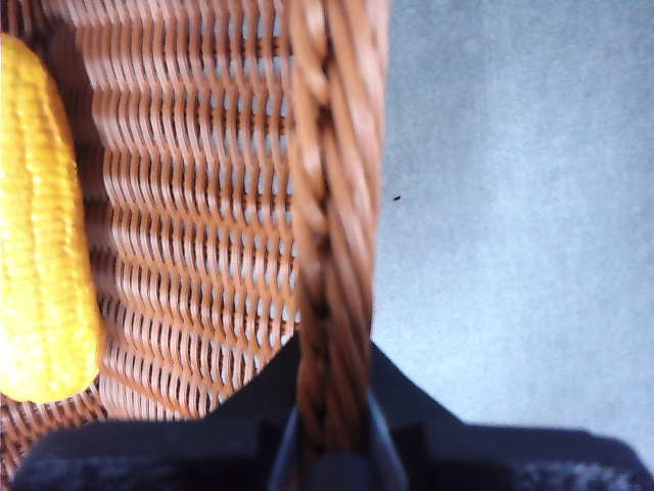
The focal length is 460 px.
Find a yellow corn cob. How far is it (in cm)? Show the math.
Pixel: (41, 226)
Opposite edges: (51, 78), (51, 401)
Apparent span = 401 - 78 = 323 px
Actual span: about 13.5 cm
Distance = focal length * actual span / apparent span = 460 * 13.5 / 323 = 19.2 cm
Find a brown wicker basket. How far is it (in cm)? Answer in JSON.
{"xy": [205, 205], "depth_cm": 18.1}
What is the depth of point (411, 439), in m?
0.062
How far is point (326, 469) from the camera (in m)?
0.076
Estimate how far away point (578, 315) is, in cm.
30.1
